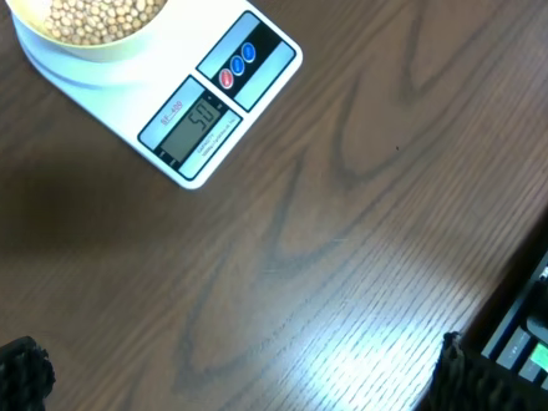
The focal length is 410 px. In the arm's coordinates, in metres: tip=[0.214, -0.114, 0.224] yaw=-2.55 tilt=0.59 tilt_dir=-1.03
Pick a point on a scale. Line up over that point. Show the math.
Scale: at (204, 112)
Spot straight below the gripper: (233, 304)
Gap right in the image ≈ -0.025 m
Gap up in the image ≈ 0.153 m
Image right, in the arm's axes = (cos(yaw), sin(yaw)) = (cos(-2.55), sin(-2.55)) = (-0.830, -0.558)
Image up, in the arm's axes = (-sin(yaw), cos(yaw)) = (0.558, -0.830)
Move = gap right · image right + gap up · image up = -0.025 · (-0.830, -0.558) + 0.153 · (0.558, -0.830) = (0.106, -0.113) m
Goal = tip + move = (0.214, -0.114) + (0.106, -0.113) = (0.320, -0.227) m
Length of the move = √(0.106² + (-0.113)²) = 0.155 m
Lined up already (within 0.02 m)? 0.155 ≥ 0.02, so no
